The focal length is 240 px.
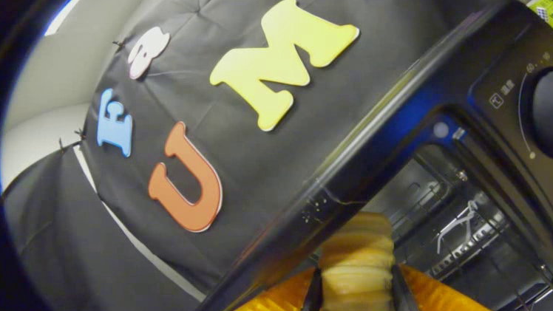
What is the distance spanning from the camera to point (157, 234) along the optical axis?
80.9 cm

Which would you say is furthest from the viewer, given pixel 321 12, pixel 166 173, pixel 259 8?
pixel 166 173

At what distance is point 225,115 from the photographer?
0.661 m

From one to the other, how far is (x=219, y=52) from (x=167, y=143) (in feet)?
1.216

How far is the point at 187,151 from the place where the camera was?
729 mm

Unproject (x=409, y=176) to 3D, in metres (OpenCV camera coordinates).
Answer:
(0.152, 0.027, 0.249)

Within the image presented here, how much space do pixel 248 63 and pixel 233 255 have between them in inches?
24.43

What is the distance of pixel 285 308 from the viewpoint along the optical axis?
0.089 meters

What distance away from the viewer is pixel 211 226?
685 millimetres

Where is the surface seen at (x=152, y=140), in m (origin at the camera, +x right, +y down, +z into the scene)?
(-0.475, -0.074, 0.824)

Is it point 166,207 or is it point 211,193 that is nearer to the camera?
point 211,193

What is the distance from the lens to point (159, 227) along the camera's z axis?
0.803 metres

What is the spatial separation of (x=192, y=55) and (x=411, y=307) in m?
0.904

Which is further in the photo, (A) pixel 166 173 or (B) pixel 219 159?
(A) pixel 166 173

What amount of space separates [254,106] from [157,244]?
69.7 cm

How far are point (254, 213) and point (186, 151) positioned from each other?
318 millimetres

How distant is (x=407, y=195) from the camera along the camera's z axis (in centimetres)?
25.0

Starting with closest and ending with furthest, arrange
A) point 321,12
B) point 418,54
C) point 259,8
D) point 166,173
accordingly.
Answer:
point 418,54
point 321,12
point 259,8
point 166,173

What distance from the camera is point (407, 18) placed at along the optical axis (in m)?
0.417

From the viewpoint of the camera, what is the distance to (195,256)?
736mm

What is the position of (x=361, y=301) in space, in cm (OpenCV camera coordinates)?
(3.8, 8.8, 9.9)

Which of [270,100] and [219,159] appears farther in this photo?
[219,159]

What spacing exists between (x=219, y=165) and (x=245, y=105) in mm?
197
